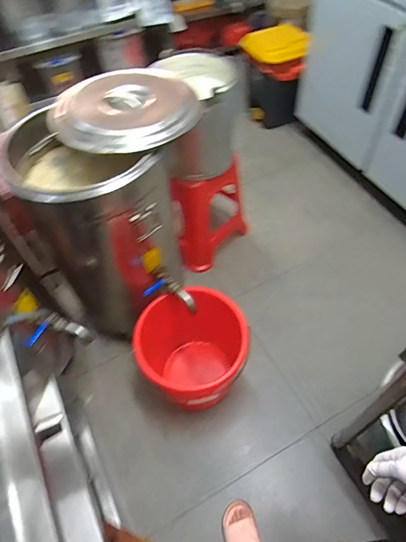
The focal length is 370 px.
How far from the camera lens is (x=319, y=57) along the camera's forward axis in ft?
5.451

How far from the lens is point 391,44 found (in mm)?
1392

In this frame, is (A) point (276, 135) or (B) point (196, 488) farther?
(A) point (276, 135)

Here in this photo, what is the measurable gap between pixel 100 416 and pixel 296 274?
1006mm

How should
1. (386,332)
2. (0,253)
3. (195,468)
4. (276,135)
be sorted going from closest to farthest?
(0,253) < (195,468) < (386,332) < (276,135)

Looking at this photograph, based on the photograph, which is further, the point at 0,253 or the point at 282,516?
the point at 282,516

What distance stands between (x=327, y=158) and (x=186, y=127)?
1.207 m

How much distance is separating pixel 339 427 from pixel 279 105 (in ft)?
5.319

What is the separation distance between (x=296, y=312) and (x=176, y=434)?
713mm

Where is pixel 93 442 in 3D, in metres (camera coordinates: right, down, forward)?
(-0.367, 0.571, 1.264)

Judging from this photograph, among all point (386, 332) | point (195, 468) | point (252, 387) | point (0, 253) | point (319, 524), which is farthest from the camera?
point (386, 332)

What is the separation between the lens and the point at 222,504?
1207 mm

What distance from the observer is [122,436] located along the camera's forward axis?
1.329m

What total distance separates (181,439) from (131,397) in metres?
0.253

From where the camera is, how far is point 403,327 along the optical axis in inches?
60.08

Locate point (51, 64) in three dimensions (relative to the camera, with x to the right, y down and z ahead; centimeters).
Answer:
(-87.6, -119.5, 215.4)

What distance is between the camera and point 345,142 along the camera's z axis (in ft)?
6.045

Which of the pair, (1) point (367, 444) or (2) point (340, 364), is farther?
(2) point (340, 364)

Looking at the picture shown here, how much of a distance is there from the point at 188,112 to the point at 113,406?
1.043 m

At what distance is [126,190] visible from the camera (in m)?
1.015

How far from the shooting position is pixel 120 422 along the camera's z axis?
1357 mm

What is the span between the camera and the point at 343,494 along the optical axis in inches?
44.89

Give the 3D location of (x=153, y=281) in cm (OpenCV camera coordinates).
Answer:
(-16.1, 3.5, 122.0)
